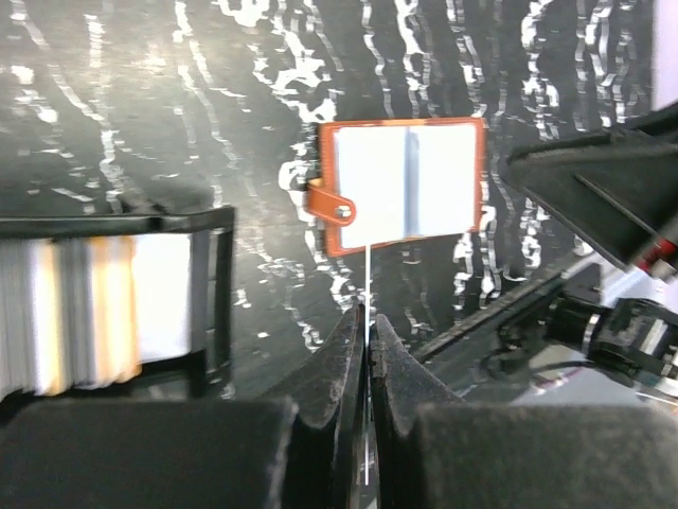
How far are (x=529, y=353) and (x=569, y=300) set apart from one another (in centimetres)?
8.1

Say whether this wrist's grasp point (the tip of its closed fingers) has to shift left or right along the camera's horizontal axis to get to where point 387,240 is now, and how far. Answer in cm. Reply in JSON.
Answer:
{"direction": "right", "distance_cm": 3.3}

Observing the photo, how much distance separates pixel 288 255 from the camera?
14.04 inches

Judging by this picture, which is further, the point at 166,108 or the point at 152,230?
the point at 166,108

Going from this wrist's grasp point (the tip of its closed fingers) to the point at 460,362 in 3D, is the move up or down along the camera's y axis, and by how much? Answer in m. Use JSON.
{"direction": "down", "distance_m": 0.098}

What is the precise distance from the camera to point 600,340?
462 millimetres

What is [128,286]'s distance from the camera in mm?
271

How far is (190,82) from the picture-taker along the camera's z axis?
295mm

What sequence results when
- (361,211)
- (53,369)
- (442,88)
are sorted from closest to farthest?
1. (53,369)
2. (361,211)
3. (442,88)

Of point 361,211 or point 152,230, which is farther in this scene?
point 361,211

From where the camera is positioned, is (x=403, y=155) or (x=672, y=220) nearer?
(x=672, y=220)

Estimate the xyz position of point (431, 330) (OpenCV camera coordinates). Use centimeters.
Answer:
(9.4, 7.6, 45.5)

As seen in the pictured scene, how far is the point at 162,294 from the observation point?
0.284 m

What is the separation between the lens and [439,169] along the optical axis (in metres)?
0.398

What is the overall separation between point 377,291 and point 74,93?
0.262 metres

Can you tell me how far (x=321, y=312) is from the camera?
0.383m

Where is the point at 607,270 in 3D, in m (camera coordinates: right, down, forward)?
(0.372, 0.023, 0.605)

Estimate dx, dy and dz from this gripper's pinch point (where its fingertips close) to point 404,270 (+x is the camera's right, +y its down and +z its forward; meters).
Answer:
(0.052, -0.004, 0.270)

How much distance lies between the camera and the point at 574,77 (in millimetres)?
485

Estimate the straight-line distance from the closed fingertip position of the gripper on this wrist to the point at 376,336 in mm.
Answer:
35

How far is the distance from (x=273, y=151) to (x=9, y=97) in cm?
15.0

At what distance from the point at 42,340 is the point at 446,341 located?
350mm

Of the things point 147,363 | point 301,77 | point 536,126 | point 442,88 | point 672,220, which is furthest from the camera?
point 536,126

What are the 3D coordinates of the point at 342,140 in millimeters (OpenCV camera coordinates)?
(4, -86, 347)

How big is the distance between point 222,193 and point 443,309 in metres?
0.249

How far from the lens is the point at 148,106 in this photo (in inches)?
11.30

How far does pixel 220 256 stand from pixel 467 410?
0.886ft
